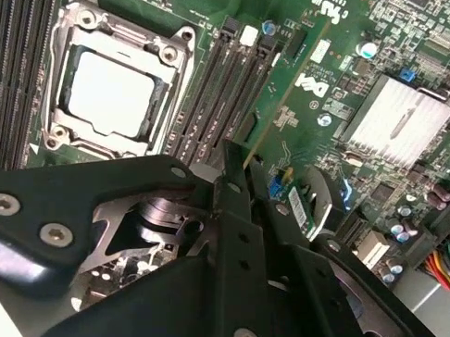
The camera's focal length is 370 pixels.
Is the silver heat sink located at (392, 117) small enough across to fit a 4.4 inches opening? yes
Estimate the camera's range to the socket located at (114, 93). Looks like 8.3 inches.
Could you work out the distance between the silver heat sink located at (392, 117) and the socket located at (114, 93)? I'd say 6.2 inches.
